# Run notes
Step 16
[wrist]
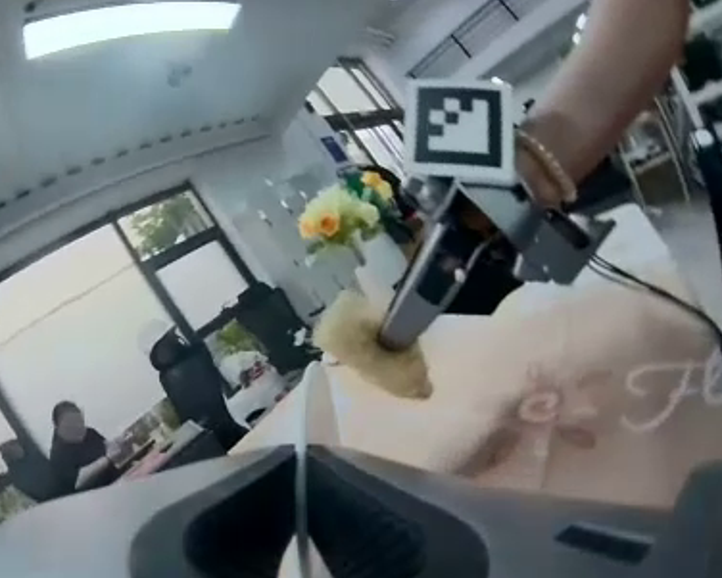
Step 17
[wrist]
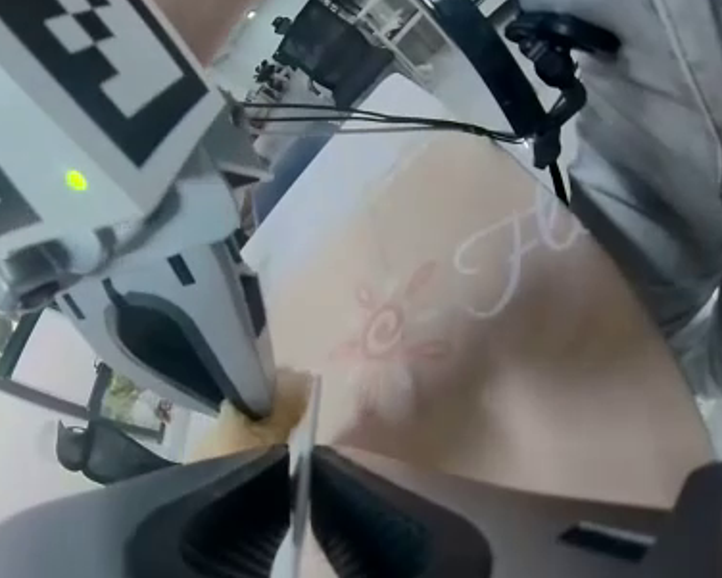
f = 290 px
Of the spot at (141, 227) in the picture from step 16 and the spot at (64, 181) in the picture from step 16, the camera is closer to the spot at (64, 181) in the picture from step 16.
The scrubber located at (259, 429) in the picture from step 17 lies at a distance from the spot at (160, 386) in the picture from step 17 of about 0.06m.
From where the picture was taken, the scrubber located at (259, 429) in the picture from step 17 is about 0.14m away.
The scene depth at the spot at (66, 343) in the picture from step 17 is 1.65m.
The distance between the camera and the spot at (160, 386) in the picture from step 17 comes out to 0.12m.
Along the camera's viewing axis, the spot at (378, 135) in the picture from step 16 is 3.85m out.
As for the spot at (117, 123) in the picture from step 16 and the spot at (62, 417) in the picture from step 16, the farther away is the spot at (117, 123) in the picture from step 16.
